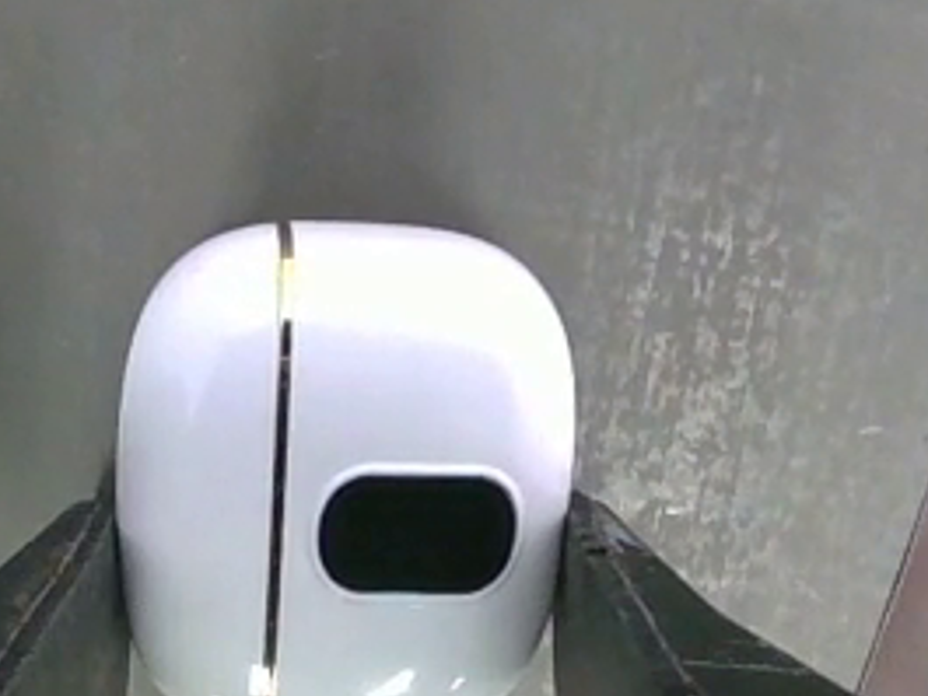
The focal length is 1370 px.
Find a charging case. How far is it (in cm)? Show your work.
Location: (341, 480)
Edges: (117, 482), (569, 482)
Span in pixels = 569 - 117 = 452 px
Physical span ≈ 4.3 cm
Depth = focal length · physical span / span in pixels = 1370 · 4.3 / 452 = 13.0 cm
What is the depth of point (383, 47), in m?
0.139
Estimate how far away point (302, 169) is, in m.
0.142
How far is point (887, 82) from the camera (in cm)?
14.3
